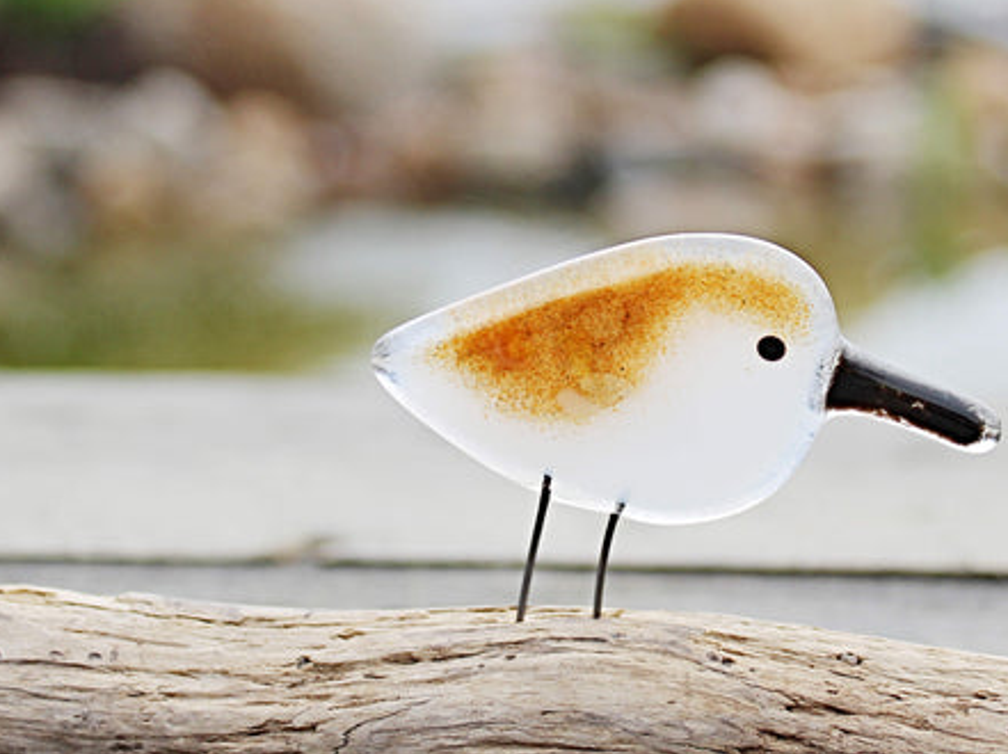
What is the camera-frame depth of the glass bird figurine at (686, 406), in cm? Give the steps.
Edges: (516, 622), (994, 417)
Physical size across the line of sight ≈ 24.1 cm
Size in the image = sqrt((994 - 516)^2 + (622 - 417)^2) = 520 px
Focal length ≈ 1780 px
Depth = focal length * physical size / size in the image = 1780 * 24.1 / 520 = 82.5 cm
